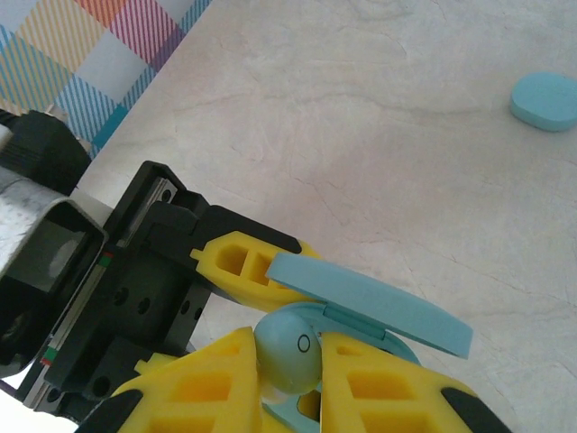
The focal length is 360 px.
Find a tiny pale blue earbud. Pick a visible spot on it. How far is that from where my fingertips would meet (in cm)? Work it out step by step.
Where the fingertips would meet: at (289, 351), depth: about 9.3 cm
Tiny pale blue earbud: at (287, 343), depth: about 8.2 cm
Forward = object depth - fingertip depth = 8.2 - 9.3 = -1.1 cm
Right of the fingertips: about -0.1 cm
Down from the fingertips: about -0.6 cm
Total distance = sqrt(forward^2 + right^2 + down^2) = sqrt((-1.1)^2 + (-0.1)^2 + (-0.6)^2) = 1.3 cm
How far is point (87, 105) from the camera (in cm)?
59.1
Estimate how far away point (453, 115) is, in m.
0.36
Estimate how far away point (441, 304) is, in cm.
31.8
